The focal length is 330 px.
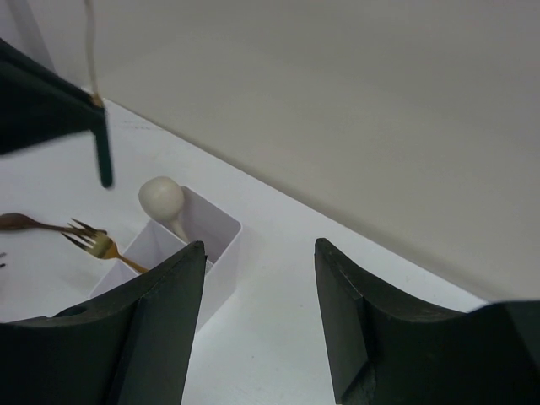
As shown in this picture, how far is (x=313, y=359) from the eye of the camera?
39.7 cm

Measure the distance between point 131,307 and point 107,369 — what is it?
17 mm

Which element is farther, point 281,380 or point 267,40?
point 267,40

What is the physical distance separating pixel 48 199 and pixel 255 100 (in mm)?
354

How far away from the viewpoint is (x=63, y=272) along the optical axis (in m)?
0.435

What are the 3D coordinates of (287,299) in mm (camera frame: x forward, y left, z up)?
(444, -21, -127)

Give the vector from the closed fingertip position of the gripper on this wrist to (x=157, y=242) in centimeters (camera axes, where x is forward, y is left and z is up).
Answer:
(24.4, 13.0, -2.5)

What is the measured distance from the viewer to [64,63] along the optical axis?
717 mm

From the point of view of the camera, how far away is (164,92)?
1.951 feet

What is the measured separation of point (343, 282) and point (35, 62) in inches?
10.11

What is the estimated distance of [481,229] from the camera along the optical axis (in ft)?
1.397

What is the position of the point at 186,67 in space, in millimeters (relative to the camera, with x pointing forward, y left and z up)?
(527, 135, 217)

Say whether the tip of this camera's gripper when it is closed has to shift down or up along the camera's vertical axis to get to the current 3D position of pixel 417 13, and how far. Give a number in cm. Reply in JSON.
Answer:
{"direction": "up", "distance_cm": 20.3}

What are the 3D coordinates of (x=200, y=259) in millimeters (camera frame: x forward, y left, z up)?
(136, 29, -22)

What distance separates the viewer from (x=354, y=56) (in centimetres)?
37.5

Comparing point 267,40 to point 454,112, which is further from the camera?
point 267,40

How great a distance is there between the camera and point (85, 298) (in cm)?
41.5

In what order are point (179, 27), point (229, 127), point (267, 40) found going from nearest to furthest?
point (267, 40), point (179, 27), point (229, 127)

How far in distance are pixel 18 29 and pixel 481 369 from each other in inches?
38.04

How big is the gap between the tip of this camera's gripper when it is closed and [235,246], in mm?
211

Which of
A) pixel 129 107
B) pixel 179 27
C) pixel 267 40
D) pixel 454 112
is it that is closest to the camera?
pixel 454 112

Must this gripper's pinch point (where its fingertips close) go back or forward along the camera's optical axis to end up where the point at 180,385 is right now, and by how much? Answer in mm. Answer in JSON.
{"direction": "back", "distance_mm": 42}

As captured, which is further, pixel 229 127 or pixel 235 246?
pixel 229 127

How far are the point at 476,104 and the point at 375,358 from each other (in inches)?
14.19

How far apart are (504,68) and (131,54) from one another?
0.555 meters

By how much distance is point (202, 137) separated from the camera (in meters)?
0.618

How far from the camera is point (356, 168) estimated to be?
0.473 metres
